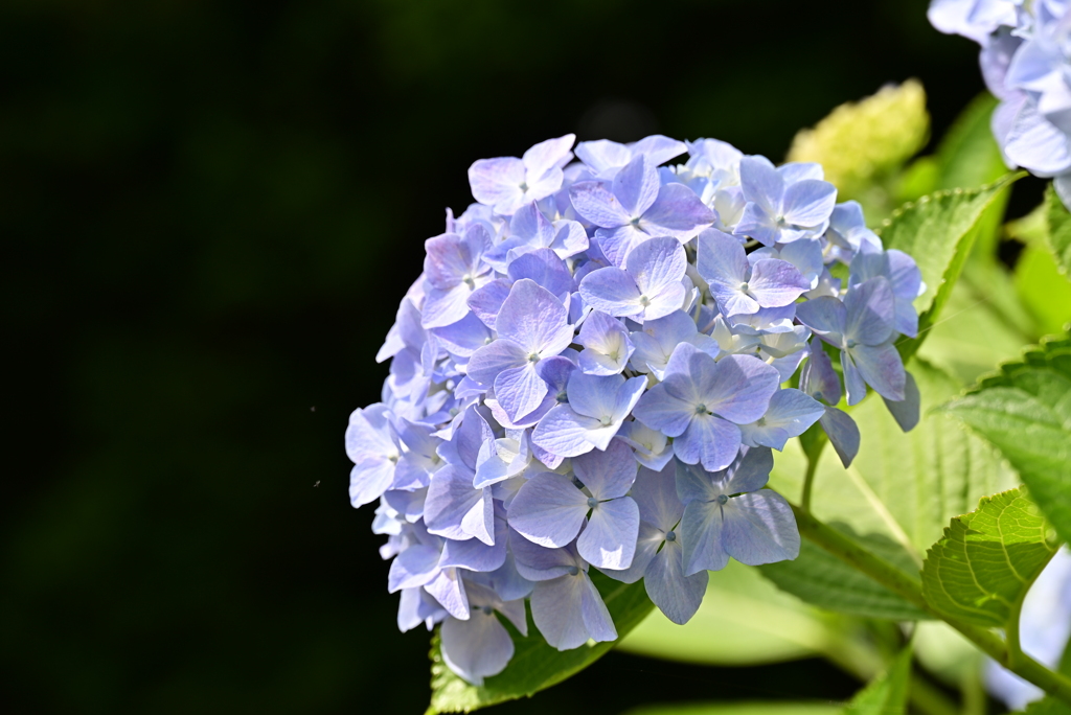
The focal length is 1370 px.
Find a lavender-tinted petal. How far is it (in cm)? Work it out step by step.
Location: (548, 510)
Opposite edges: (508, 519), (586, 502)
Apparent size = √((586 - 508)² + (519 - 502)²) = 80 px
Real size ≈ 2.1 cm
Distance = focal length × real size / apparent size = 1370 × 2.1 / 80 = 36.0 cm
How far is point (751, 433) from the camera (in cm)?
36.1
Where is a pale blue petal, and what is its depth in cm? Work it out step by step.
Location: (759, 529)
Opposite edges: (723, 508), (799, 550)
Apparent size = √((799 - 723)² + (550 - 508)²) = 87 px
Real size ≈ 2.3 cm
Distance = focal length × real size / apparent size = 1370 × 2.3 / 87 = 36.2 cm
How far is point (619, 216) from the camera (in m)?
0.390
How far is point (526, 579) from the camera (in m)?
0.384
